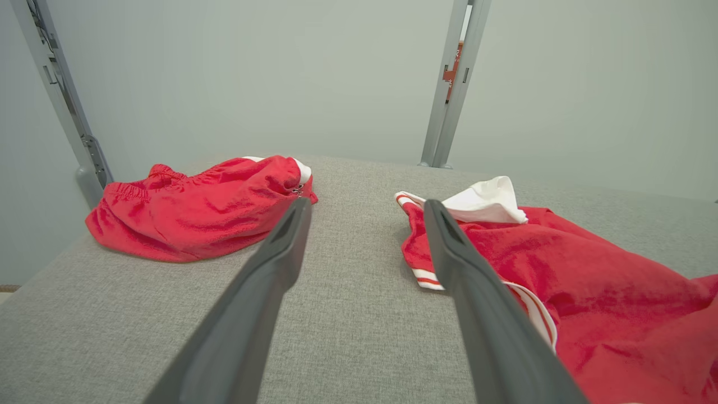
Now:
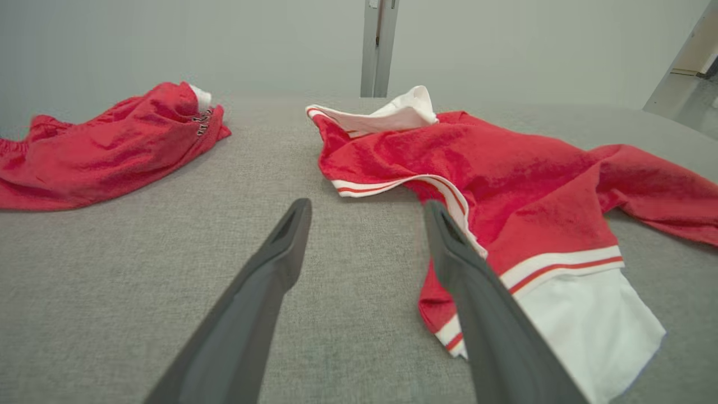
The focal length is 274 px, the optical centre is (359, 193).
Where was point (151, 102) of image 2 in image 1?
[266, 177]
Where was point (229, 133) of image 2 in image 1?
[316, 200]
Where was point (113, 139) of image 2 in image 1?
[227, 205]
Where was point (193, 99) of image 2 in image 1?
[298, 175]
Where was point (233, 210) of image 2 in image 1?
[322, 288]
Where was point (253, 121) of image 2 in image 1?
[335, 188]
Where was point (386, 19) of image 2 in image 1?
[457, 90]
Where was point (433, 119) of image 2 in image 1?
[522, 218]
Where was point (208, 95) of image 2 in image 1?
[309, 170]
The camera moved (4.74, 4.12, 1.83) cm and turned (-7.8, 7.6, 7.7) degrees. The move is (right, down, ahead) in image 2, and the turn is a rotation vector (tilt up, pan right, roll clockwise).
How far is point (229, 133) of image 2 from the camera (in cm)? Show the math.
Same point in image 1: (316, 200)
Lens distortion: small
Corrected for the turn = (316, 200) rotated by (7.8, -7.6, -7.7) degrees = (276, 171)
Disparity in x = 276 - 229 = 47 px
Pixels from centre = 276 - 359 = -83 px
Depth = (focal length · move right - pixels from centre · move ahead) / disparity = (274 · 4.74 - (-83) · 1.83) / 47 = (1298.76 - (-151.89)) / 47 = 1450.65 / 47 = 30.9 cm
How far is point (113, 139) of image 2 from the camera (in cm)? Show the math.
Same point in image 1: (227, 205)
Lens distortion: too large to triangulate
Depth ≈ 21.8 cm
